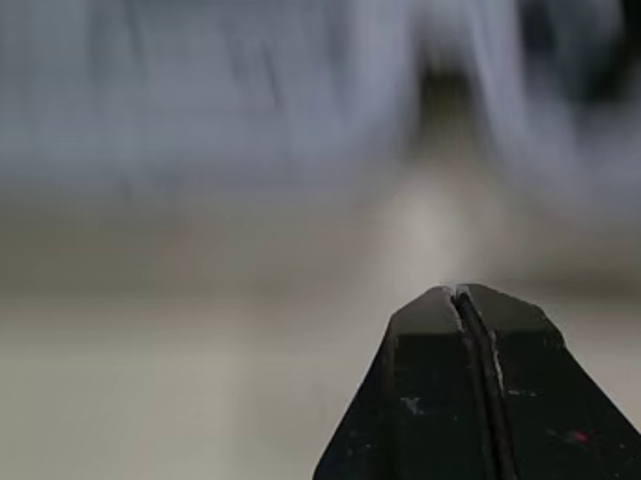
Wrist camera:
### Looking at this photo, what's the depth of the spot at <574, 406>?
~6.2 cm.

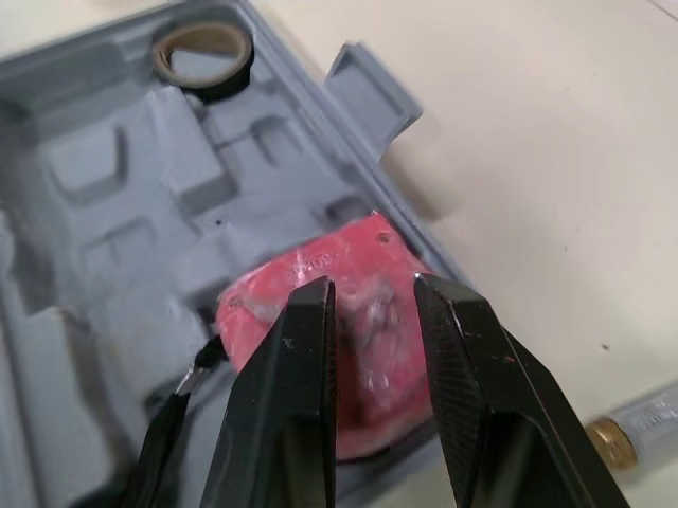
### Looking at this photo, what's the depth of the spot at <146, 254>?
~12.8 cm.

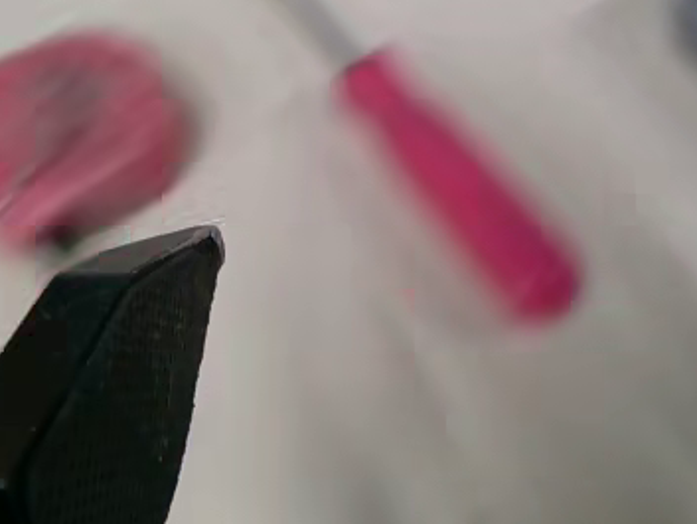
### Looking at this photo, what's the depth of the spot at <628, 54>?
~21.6 cm.

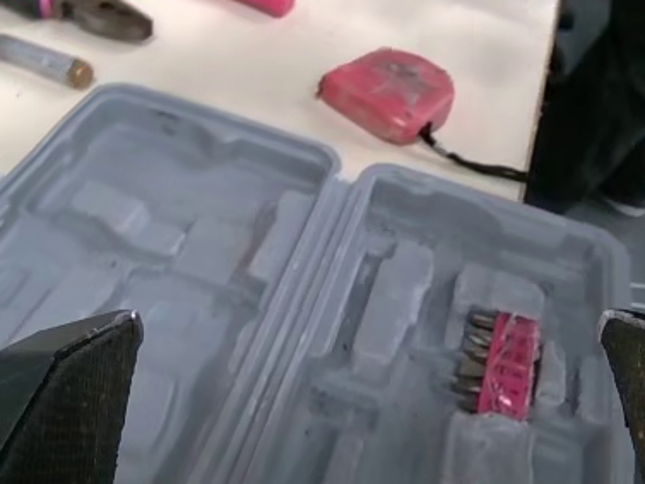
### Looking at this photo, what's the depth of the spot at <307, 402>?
~22.0 cm.

